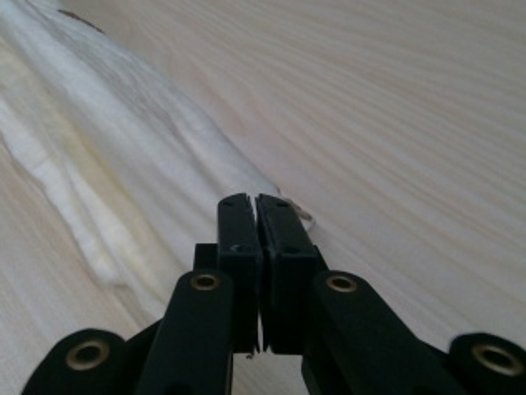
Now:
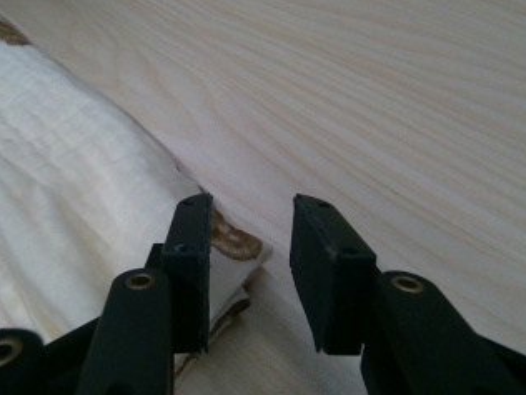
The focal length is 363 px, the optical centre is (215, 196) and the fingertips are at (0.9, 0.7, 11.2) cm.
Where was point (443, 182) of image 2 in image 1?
[455, 180]
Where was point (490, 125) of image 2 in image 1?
[496, 135]
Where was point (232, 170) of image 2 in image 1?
[274, 161]
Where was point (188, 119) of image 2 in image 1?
[235, 117]
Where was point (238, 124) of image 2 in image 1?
[279, 123]
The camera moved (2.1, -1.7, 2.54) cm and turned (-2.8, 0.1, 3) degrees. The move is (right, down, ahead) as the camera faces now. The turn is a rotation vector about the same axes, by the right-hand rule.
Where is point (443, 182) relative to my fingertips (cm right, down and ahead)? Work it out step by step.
Same point in image 1: (455, 180)
Lens distortion: small
Without the rotation = (455, 180) rotated by (2.8, -0.1, -3) degrees = (453, 150)
Disparity in y = 150 - 182 = -32 px
Pixels from centre = 150 - 196 = -46 px
Depth = (focal length * move down - pixels from centre * move ahead) / disparity = (363 * (-1.7) - (-46) * 2.54) / (-32) = (-617.1 - (-116.84)) / (-32) = -500.26 / (-32) = 15.6 cm
Right of the camera = (x - centre x) * depth / focal length = (443 - 215) * 15.6 / 363 = 9.8 cm
Down from the camera = (y - centre y) * depth / focal length = (182 - 196) * 15.6 / 363 = -0.6 cm
Offset = (right, down, depth) - fingertips = (9.8, -0.6, 15.6) - (0.9, 0.7, 11.2) = (8.9, -1.3, 4.4) cm
Would the fingertips close on that exact spot? no
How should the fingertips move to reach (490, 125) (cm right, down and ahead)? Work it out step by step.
Same point in image 1: (496, 135)
Lens distortion: small
Without the rotation = (496, 135) rotated by (2.8, -0.1, -3) degrees = (494, 102)
Disparity in y = 102 - 125 = -23 px
Pixels from centre = 102 - 196 = -94 px
Depth = (focal length * move down - pixels from centre * move ahead) / disparity = (363 * (-1.7) - (-94) * 2.54) / (-23) = (-617.1 - (-238.76)) / (-23) = -378.34 / (-23) = 16.4 cm
Right of the camera = (x - centre x) * depth / focal length = (490 - 215) * 16.4 / 363 = 12.4 cm
Down from the camera = (y - centre y) * depth / focal length = (125 - 196) * 16.4 / 363 = -3.2 cm
Offset = (right, down, depth) - fingertips = (12.4, -3.2, 16.4) - (0.9, 0.7, 11.2) = (11.5, -3.9, 5.2) cm
Would the fingertips close on that exact spot? no
